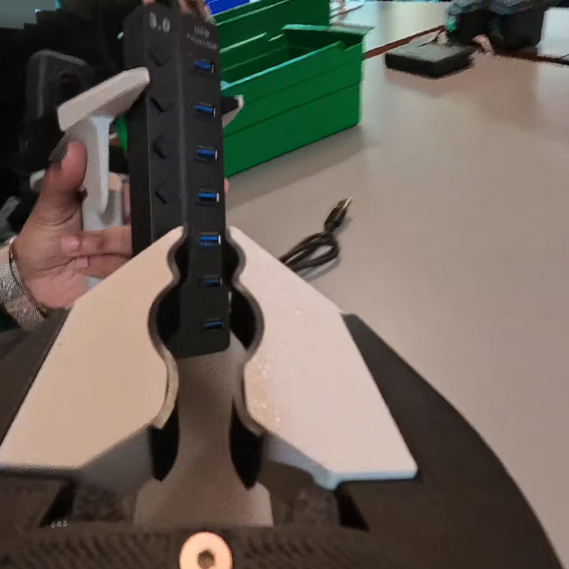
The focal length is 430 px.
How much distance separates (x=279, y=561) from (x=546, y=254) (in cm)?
31.4

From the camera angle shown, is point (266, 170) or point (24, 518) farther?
point (266, 170)

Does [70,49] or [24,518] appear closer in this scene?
[24,518]

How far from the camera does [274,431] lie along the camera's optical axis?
7.1 centimetres

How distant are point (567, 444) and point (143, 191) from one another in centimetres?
22.2

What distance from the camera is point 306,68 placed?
0.46m

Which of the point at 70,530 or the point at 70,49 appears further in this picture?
the point at 70,49

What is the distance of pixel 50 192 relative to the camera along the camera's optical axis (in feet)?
0.74

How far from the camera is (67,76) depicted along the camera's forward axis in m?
0.28

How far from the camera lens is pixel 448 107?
1.741ft

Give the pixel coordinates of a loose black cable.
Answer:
(316,242)

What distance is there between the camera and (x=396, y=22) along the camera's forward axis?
909 millimetres

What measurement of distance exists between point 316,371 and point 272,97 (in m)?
0.44

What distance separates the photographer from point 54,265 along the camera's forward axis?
0.840ft

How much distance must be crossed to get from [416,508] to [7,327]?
0.32m

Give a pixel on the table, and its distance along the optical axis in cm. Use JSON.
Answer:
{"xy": [498, 253], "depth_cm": 32.3}

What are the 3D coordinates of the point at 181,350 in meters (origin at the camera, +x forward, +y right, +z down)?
(0.195, -0.050, 0.030)

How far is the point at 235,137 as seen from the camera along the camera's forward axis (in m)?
0.47

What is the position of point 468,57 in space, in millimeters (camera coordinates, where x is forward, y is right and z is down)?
(613, 237, -307)
